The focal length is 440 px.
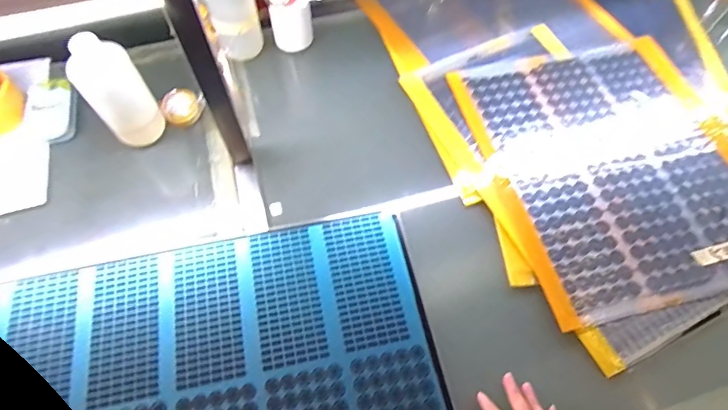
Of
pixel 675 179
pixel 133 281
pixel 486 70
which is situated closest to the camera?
pixel 133 281

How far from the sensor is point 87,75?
59.0 centimetres

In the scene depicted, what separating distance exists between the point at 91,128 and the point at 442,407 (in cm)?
61.5

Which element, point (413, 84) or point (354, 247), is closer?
point (354, 247)

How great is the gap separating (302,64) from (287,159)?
0.621ft

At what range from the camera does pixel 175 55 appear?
0.76m

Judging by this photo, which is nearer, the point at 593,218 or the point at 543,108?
the point at 593,218

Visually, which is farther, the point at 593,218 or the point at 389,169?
the point at 389,169

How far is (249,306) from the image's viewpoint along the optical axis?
559 mm

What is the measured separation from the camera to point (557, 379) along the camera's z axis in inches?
20.70

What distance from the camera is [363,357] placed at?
528mm

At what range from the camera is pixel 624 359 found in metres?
0.53

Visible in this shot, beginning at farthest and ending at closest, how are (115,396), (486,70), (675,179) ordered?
(486,70)
(675,179)
(115,396)

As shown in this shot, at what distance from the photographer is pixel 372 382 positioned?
0.51 m

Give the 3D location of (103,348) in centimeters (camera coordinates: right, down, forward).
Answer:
(-32.0, 17.6, 54.7)

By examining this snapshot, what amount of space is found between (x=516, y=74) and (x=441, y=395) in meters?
0.52

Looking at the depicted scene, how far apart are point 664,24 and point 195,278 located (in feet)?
2.95

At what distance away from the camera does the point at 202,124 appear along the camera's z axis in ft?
2.29

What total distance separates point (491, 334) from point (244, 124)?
46.3 centimetres

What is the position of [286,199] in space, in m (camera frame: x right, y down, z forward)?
(-0.162, -0.012, 0.932)

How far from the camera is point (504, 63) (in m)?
0.75

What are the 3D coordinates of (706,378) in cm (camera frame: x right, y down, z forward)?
(40.7, 20.6, 52.8)

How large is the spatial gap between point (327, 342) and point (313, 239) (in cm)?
13.9
